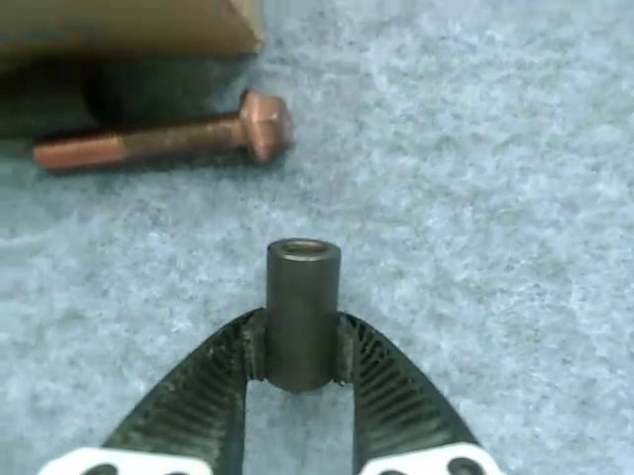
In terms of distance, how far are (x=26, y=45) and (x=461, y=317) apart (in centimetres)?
13.4

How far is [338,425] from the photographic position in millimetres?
135

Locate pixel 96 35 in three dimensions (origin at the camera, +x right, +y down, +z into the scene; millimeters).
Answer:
(-55, -49, 107)

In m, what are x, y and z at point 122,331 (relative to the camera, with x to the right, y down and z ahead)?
(-0.063, 0.028, 0.137)

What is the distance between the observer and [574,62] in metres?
0.12

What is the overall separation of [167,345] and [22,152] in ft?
0.24

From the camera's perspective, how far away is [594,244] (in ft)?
0.41

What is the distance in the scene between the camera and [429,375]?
0.432 ft

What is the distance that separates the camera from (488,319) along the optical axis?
0.421ft

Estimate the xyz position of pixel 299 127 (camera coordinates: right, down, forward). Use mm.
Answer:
(-8, -32, 127)

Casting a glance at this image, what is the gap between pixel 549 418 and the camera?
131 mm

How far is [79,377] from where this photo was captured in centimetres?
14.0

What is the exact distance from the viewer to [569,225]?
0.405ft

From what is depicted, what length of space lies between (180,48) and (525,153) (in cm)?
9.7

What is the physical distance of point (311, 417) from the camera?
5.35 inches

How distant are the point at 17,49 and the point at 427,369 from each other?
140 millimetres

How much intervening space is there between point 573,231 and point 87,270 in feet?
0.46
